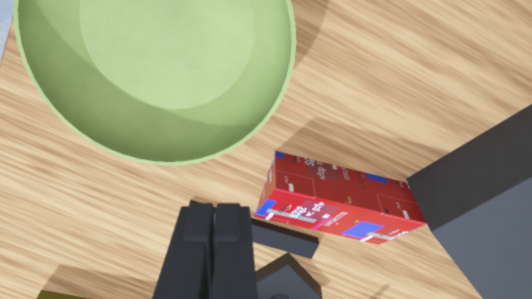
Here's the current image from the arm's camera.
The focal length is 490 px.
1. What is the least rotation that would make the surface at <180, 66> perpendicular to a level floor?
90 degrees
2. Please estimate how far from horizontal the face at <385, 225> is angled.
39 degrees
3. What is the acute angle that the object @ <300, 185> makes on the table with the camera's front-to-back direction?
76 degrees
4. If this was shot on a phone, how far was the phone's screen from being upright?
62 degrees
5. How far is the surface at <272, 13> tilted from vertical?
43 degrees
